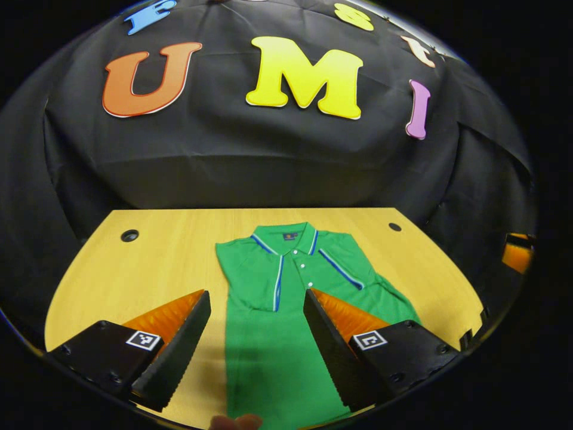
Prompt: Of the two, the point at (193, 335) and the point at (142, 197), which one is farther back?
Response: point at (142, 197)

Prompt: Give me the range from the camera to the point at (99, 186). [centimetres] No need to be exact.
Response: 37

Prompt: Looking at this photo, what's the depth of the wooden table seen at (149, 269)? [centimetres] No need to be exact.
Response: 30

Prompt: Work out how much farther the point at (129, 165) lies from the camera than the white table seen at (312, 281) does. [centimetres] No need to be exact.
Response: white table not visible

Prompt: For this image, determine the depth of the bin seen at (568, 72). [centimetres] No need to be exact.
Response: not in frame

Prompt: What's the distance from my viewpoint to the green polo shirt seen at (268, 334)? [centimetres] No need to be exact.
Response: 23

